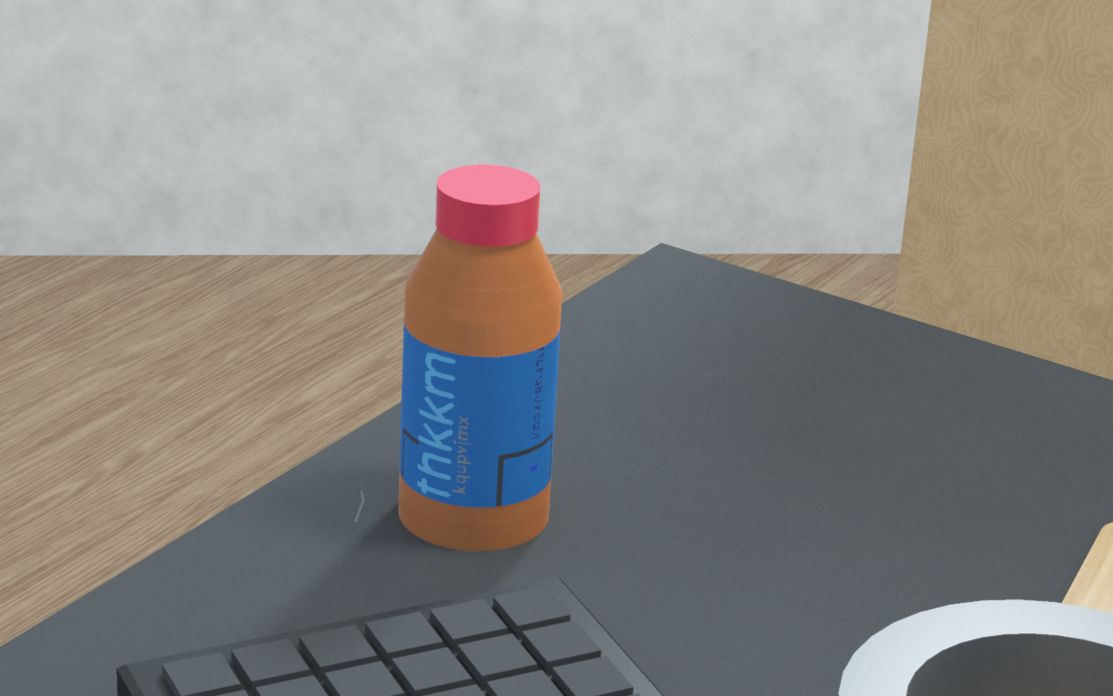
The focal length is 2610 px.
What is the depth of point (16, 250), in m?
3.064
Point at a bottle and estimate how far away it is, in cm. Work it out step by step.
Pixel: (480, 367)
Opposite edges: (470, 550), (490, 164)
Size in the image = √((490 − 470)² + (550 − 164)²) = 387 px
Physical size ≈ 11.5 cm
Distance from the camera = focal length × physical size ÷ size in the image = 2610 × 11.5 ÷ 387 = 77.6 cm
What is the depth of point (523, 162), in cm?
309.5
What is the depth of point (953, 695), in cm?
66.0
